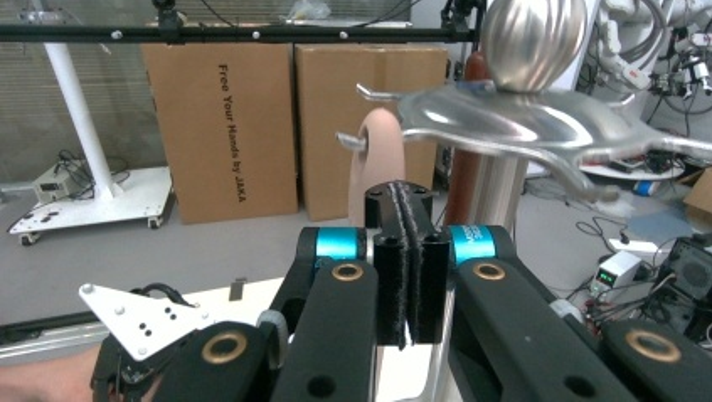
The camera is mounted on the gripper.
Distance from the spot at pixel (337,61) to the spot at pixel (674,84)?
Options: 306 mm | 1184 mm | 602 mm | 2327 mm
2327 mm

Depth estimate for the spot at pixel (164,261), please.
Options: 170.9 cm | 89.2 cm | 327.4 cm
170.9 cm

